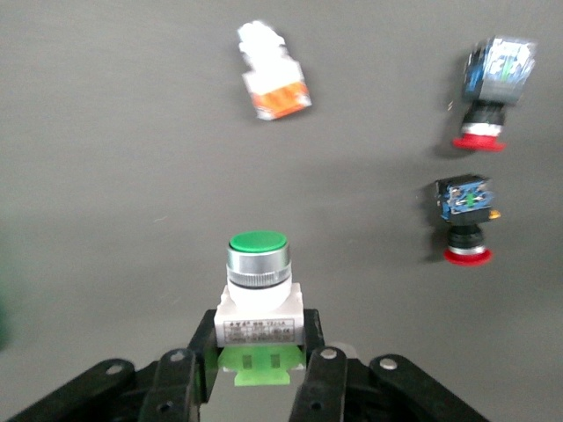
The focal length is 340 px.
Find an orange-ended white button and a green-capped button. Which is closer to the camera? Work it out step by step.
Orange-ended white button: pixel (272, 75), depth ~ 24.9 cm
Green-capped button: pixel (259, 290), depth ~ 13.7 cm
Depths: 13.7 < 24.9
Closer: green-capped button
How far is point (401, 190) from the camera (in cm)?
30.8
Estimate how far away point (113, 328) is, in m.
0.350
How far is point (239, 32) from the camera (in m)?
0.263
